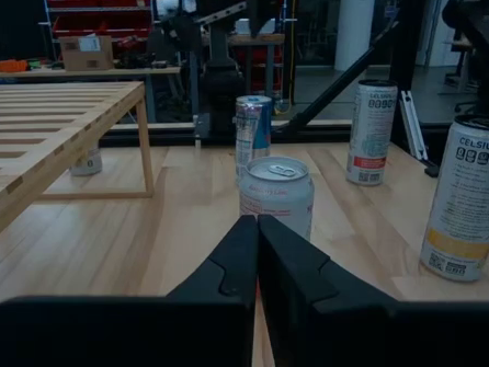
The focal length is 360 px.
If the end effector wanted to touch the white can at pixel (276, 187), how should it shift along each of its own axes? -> You'd move 0.027 m right, 0.053 m down and 0.167 m forward.
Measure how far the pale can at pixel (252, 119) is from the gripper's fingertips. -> About 0.409 m.
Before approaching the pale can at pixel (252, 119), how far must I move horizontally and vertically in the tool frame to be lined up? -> The alignment correction needed for the pale can at pixel (252, 119) in the end effector's frame is 0.022 m right and 0.045 m down.
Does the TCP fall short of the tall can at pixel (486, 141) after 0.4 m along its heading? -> No.
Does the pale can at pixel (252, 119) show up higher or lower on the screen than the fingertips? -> In the photo, the pale can at pixel (252, 119) appears higher than the fingertips.
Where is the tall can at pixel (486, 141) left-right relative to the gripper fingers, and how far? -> My estimate is 0.204 m right.
